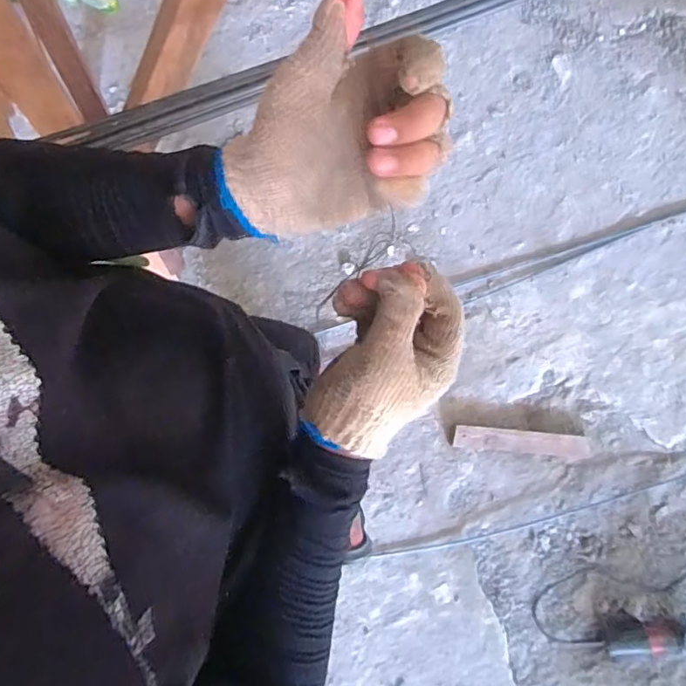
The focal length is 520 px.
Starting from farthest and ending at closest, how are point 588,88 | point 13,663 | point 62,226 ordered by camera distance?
point 588,88
point 62,226
point 13,663

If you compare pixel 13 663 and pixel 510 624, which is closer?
pixel 13 663

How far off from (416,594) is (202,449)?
121.2cm

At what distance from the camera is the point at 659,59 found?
158.2 centimetres

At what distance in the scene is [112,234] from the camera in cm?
34.5

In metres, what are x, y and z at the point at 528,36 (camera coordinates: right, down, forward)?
(0.605, -1.001, 1.578)

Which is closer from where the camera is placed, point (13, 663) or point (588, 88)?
point (13, 663)

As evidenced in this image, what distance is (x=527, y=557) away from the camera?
1.411 metres

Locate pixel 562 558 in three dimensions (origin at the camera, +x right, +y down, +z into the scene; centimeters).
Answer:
(56.9, 54.5, 141.4)

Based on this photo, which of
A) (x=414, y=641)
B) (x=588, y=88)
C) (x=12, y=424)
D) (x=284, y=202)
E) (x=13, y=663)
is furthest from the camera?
(x=588, y=88)

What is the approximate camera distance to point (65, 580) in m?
0.223

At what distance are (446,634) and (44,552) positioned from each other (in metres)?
1.370

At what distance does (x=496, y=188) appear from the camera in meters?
1.513

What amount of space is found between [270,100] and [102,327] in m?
0.178

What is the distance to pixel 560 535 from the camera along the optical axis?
4.666ft

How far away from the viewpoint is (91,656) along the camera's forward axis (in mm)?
220

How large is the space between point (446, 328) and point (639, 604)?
1.389 metres

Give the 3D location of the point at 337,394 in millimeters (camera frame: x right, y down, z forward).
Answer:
(-3, 32, 347)

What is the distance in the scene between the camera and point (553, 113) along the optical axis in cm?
154.1

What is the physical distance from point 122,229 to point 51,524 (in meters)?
0.194

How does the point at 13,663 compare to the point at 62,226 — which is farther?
the point at 62,226

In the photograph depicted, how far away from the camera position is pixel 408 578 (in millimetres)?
1394

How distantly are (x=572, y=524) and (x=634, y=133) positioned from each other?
116.5 cm
